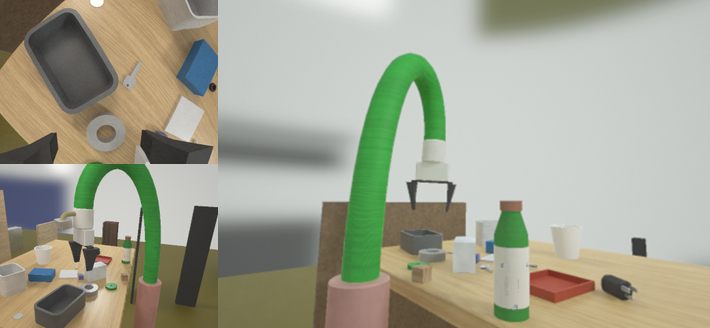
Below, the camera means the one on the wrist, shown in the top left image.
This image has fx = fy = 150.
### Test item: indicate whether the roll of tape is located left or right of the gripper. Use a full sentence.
Measured against the claw, the roll of tape lies right.

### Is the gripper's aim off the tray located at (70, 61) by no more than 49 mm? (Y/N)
N

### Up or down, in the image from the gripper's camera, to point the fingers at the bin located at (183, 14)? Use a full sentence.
In the camera picture, the vertical way to aim at the bin located at (183, 14) is up.

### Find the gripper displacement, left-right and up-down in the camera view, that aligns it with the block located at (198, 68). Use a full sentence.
The gripper is lined up with the block located at (198, 68) once it moves 176 mm right and 79 mm up.

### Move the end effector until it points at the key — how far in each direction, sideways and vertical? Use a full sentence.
For a straight-on approach to the key, shift the end effector 60 mm right and 55 mm up.

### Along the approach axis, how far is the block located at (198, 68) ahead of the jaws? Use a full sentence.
For the fingertips to be even with the block located at (198, 68), the arm must advance 75 mm.

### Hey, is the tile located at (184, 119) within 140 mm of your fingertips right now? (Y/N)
N

